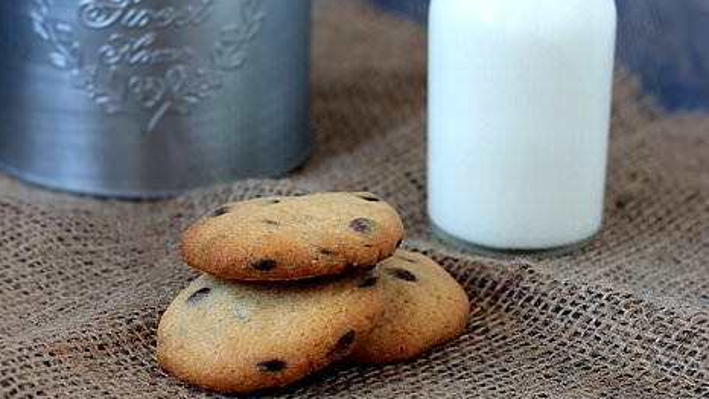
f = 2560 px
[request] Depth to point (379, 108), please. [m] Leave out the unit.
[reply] 0.924
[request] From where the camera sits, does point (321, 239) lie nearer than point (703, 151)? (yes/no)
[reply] Yes
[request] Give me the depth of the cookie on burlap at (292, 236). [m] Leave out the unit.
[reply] 0.688
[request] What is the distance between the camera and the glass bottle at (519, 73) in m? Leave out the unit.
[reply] 0.767
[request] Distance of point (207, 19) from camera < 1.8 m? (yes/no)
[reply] Yes
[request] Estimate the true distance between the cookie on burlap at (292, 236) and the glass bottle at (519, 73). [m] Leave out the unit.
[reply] 0.112
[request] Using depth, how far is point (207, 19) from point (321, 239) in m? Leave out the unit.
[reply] 0.152
